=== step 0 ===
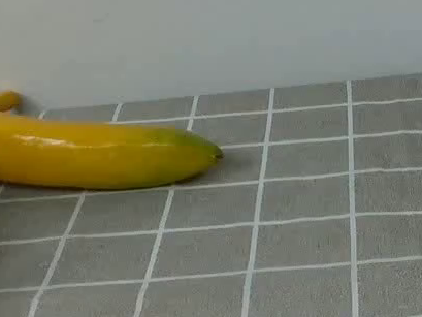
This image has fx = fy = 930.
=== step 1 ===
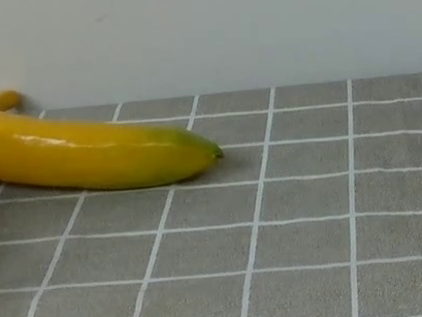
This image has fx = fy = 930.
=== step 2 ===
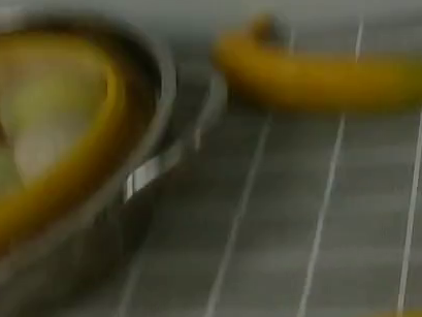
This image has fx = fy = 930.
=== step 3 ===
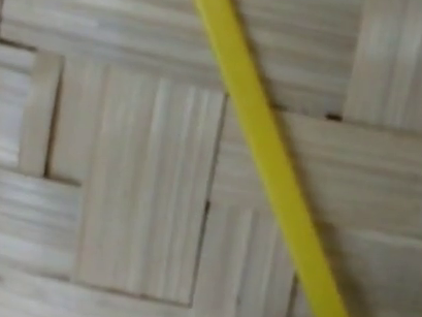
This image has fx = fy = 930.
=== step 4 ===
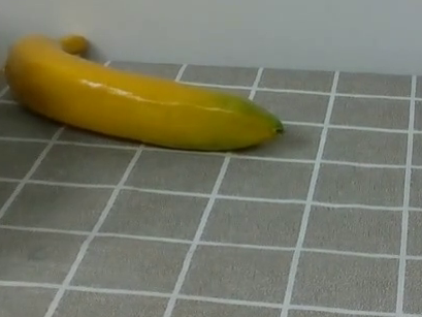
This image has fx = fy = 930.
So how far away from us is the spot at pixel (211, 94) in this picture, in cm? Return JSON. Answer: {"answer_cm": 49.2}
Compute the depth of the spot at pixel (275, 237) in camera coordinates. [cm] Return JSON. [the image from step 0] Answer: {"answer_cm": 44.9}
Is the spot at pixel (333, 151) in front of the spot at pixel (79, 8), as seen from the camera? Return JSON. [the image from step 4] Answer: {"answer": true}
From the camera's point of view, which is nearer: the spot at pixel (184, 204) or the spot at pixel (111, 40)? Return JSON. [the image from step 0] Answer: {"answer": "spot at pixel (184, 204)"}
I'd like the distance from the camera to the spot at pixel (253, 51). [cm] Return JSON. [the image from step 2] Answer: {"answer_cm": 56.3}
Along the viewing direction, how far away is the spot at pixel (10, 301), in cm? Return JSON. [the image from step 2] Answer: {"answer_cm": 45.5}
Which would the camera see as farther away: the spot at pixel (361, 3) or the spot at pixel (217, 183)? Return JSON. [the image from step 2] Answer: {"answer": "spot at pixel (361, 3)"}
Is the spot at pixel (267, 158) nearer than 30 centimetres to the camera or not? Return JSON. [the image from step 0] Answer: {"answer": false}
